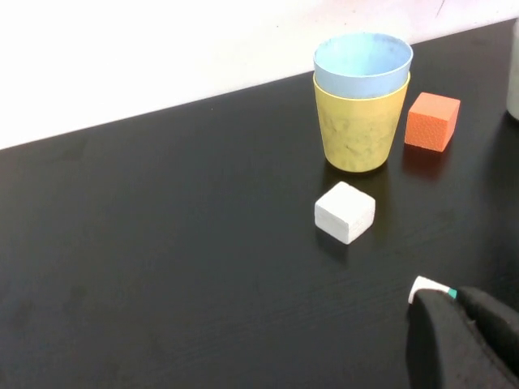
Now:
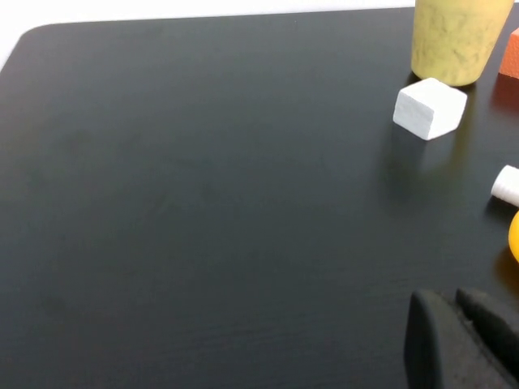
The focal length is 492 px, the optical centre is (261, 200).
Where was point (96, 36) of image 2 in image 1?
[20, 166]
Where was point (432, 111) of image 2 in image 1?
[347, 224]
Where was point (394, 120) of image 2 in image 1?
[316, 224]
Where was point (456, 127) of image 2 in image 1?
[371, 224]
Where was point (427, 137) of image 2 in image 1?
[348, 242]
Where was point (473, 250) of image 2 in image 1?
[399, 374]
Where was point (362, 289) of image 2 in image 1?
out of view
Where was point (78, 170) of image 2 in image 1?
[28, 355]
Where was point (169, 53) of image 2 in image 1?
[95, 177]
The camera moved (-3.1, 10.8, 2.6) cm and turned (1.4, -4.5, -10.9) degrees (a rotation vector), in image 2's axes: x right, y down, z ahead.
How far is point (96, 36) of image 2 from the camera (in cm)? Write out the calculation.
In image 1: (20, 166)
Lens distortion: small
Corrected for the turn = (20, 166) rotated by (-1.4, 4.5, 10.9) degrees = (76, 139)
Disparity in y = 139 - 36 = 103 px
Pixels from centre = 139 - 200 = -61 px
Depth = (focal length * move down - pixels from centre * move ahead) / disparity = (492 * 10.8 - (-61) * 2.6) / 103 = (5313.6 - (-158.6)) / 103 = 5472.2 / 103 = 53.1 cm
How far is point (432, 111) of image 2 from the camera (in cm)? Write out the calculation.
In image 1: (347, 224)
Lens distortion: small
Corrected for the turn = (347, 224) rotated by (-1.4, 4.5, 10.9) degrees = (380, 256)
Disparity in y = 256 - 111 = 145 px
Pixels from centre = 256 - 200 = 56 px
Depth = (focal length * move down - pixels from centre * move ahead) / disparity = (492 * 10.8 - 56 * 2.6) / 145 = (5313.6 - 145.6) / 145 = 5168 / 145 = 35.6 cm
